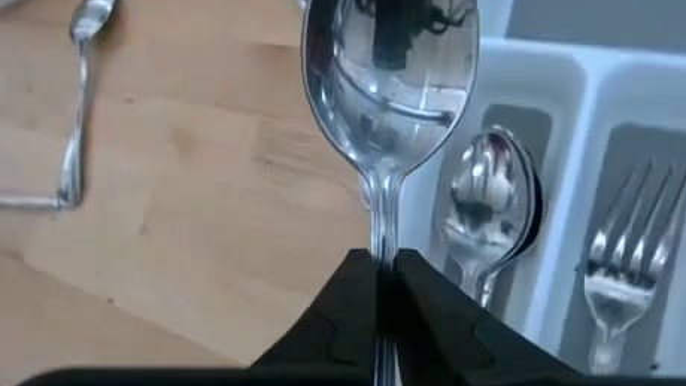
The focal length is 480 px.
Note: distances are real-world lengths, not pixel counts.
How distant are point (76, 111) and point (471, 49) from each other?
1.136ft

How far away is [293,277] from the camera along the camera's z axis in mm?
270

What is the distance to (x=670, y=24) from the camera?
0.730 feet

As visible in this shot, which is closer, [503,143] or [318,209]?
[503,143]

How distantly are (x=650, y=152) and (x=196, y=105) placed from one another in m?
0.259

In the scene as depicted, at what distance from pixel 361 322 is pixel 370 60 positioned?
0.185 feet

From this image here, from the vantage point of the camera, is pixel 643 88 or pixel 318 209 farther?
pixel 318 209

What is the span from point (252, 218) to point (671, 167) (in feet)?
0.691

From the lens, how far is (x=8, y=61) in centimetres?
40.5

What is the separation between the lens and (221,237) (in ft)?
0.959

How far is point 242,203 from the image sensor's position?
11.49 inches

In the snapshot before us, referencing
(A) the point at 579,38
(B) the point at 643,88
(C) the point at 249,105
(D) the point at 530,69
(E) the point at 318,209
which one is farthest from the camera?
(C) the point at 249,105

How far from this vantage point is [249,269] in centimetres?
28.1

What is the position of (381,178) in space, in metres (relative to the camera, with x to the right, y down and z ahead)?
(0.008, -0.003, 0.104)

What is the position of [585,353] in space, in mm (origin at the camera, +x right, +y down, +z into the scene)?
(103, 68, 206)

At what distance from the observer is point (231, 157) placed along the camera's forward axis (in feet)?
0.989

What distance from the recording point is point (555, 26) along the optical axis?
241 millimetres
